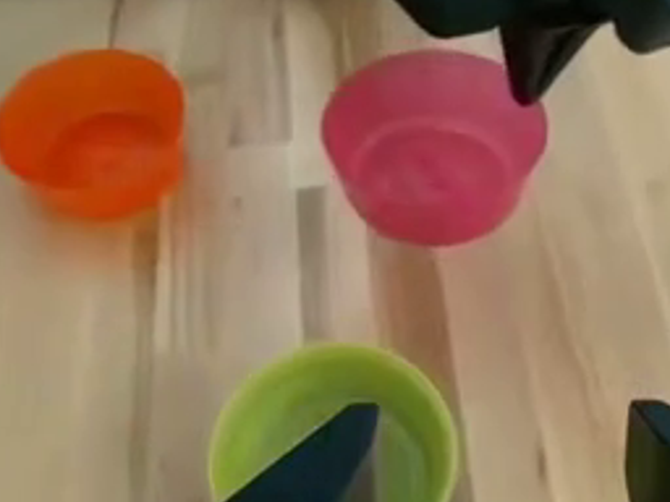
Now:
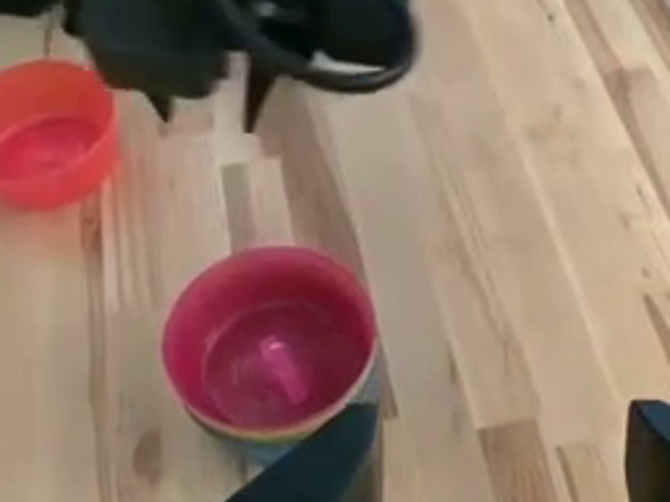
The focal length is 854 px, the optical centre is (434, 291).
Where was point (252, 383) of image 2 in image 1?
hidden
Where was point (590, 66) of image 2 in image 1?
out of view
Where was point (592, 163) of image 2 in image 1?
out of view
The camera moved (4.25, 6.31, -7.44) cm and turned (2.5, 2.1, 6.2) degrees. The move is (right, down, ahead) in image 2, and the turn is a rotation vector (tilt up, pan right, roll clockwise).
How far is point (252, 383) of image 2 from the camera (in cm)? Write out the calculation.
Same point in image 1: hidden, so can't triangulate
Estimated depth ≈ 50.9 cm
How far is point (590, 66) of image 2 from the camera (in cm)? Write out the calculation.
Same point in image 1: out of view, so can't triangulate
Estimated depth ≈ 71.6 cm
